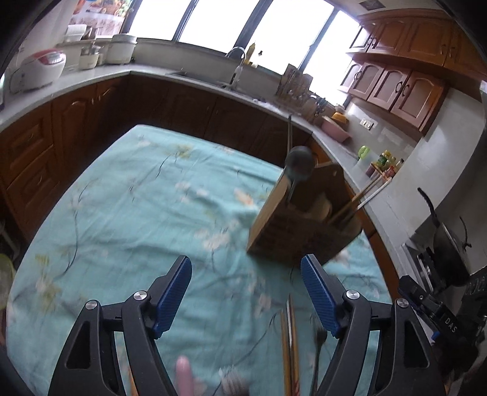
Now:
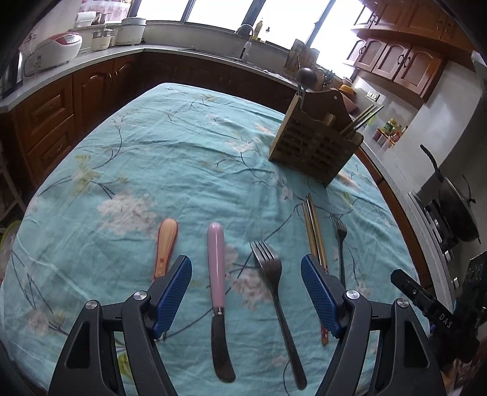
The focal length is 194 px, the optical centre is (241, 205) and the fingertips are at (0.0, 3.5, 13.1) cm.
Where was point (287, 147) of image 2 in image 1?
[269, 242]
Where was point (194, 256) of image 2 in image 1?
out of view
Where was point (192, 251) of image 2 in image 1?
out of view
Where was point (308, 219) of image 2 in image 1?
[285, 329]
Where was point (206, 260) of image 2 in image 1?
out of view
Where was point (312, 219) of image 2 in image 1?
[289, 328]
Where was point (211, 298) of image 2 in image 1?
out of view
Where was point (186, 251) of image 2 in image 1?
out of view
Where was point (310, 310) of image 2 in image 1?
out of view
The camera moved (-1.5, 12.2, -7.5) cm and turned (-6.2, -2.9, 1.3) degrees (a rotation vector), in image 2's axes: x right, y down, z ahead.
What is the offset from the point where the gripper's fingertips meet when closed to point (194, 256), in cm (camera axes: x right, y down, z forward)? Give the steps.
Same point in image 1: out of view, so can't triangulate
Depth by eye ≈ 16.9 cm
Right of the camera ≈ -4.2 cm
Down from the camera ≈ 4.6 cm
Offset = (right, down, depth) − fingertips = (-4.2, 4.6, 16.9) − (0.0, 3.5, 13.1) = (-4.2, 1.1, 3.8) cm
Between the fingers? no
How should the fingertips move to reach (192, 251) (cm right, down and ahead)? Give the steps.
Same point in image 1: out of view, so can't triangulate
Depth by eye ≈ 17.2 cm
Right of the camera ≈ -4.5 cm
Down from the camera ≈ 4.3 cm
Offset = (right, down, depth) − fingertips = (-4.5, 4.3, 17.2) − (0.0, 3.5, 13.1) = (-4.5, 0.8, 4.1) cm
Between the fingers? no
